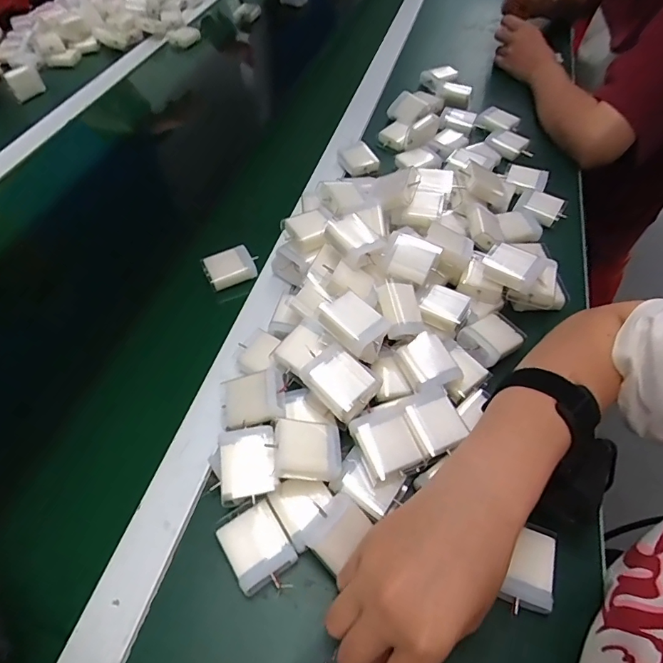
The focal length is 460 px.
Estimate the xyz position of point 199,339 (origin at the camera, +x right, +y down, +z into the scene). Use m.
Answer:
(-0.400, 0.025, 1.398)

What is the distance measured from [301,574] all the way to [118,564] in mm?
130

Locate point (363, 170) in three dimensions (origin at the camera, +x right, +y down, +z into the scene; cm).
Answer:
(4.1, -20.8, 59.1)

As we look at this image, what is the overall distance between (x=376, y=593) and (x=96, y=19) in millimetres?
1046

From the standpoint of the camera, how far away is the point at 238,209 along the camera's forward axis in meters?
1.155

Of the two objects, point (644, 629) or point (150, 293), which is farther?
point (150, 293)

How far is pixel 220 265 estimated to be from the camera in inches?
19.37

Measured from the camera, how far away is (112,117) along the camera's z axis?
1.221 metres

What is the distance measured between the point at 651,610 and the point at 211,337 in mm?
1298

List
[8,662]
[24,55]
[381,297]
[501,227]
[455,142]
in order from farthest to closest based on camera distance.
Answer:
1. [24,55]
2. [455,142]
3. [501,227]
4. [381,297]
5. [8,662]

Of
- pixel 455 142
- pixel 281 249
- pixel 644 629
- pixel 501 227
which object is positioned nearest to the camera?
pixel 644 629

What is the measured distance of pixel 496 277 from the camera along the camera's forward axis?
432 mm

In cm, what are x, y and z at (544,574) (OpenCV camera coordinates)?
(14.3, 16.3, 30.9)

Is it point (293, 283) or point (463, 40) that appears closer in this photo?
point (293, 283)

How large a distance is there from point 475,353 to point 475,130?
394 millimetres

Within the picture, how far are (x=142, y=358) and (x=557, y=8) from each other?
4.160 feet

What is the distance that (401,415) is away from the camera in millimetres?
357

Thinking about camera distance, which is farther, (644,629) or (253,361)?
(253,361)

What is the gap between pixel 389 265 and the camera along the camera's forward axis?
1.406ft

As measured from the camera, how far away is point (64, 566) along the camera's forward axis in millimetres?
1169

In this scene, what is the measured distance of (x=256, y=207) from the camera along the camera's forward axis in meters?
1.134

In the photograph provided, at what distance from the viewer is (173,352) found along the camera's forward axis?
1.368 metres

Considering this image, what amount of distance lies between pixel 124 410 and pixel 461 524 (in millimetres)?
1237
